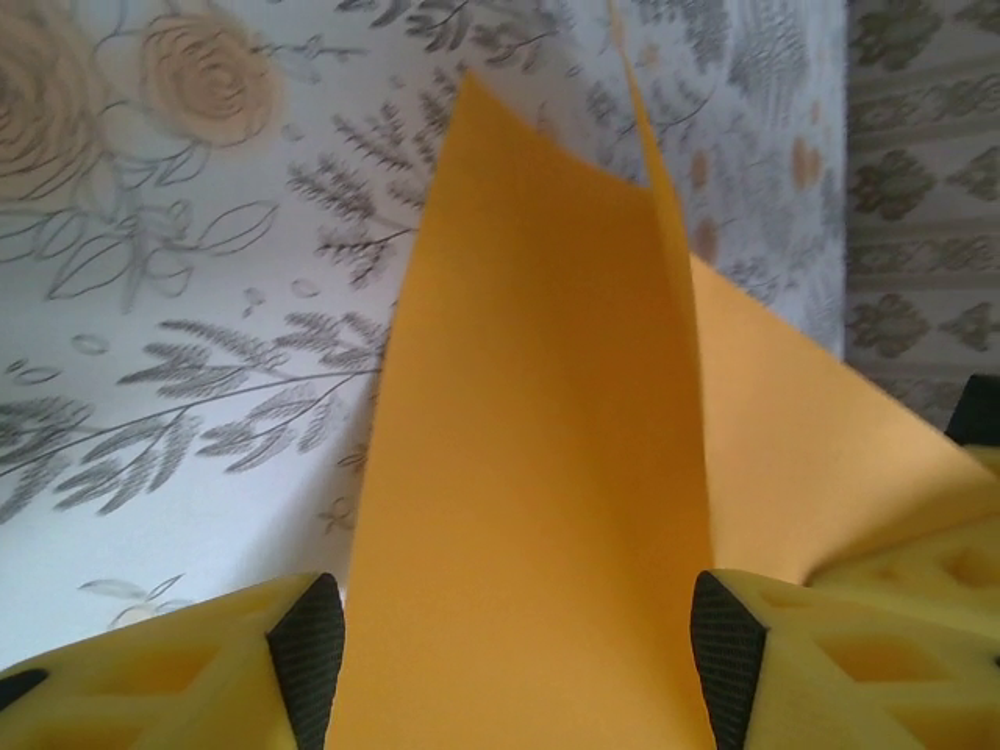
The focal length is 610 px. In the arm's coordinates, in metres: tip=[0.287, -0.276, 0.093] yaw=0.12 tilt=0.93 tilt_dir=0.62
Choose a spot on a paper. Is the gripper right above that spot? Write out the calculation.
Paper: pixel (533, 546)
Where the gripper would land: (264, 511)
Gap right in the image ≈ 0.087 m
Gap up in the image ≈ -0.029 m
Image right, in the arm's axes = (cos(yaw), sin(yaw)) = (cos(0.12), sin(0.12)) = (0.993, 0.120)
Image up, in the arm's axes = (-sin(yaw), cos(yaw)) = (-0.120, 0.993)
Move = gap right × image right + gap up × image up = 0.087 × (0.993, 0.120) + (-0.029) × (-0.120, 0.993) = (0.090, -0.018) m
New position = tip + move = (0.287, -0.276) + (0.090, -0.018) = (0.377, -0.294) m
Length of the move = √(0.090² + (-0.018)²) = 0.092 m
Lined up (within 0.02 m)? 0.092 ≥ 0.02, so no
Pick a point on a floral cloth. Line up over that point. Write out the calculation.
Floral cloth: pixel (216, 164)
Where the gripper would land: (264, 511)
Gap right in the image ≈ -0.009 m
Gap up in the image ≈ 0.079 m
Image right, in the arm's axes = (cos(yaw), sin(yaw)) = (cos(0.12), sin(0.12)) = (0.993, 0.120)
Image up, in the arm's axes = (-sin(yaw), cos(yaw)) = (-0.120, 0.993)
Move = gap right × image right + gap up × image up = -0.009 × (0.993, 0.120) + 0.079 × (-0.120, 0.993) = (-0.018, 0.077) m
New position = tip + move = (0.287, -0.276) + (-0.018, 0.077) = (0.269, -0.199) m
Length of the move = √((-0.018)² + 0.077²) = 0.079 m
Lined up before the move (within 0.02 m)? 0.079 ≥ 0.02, so no
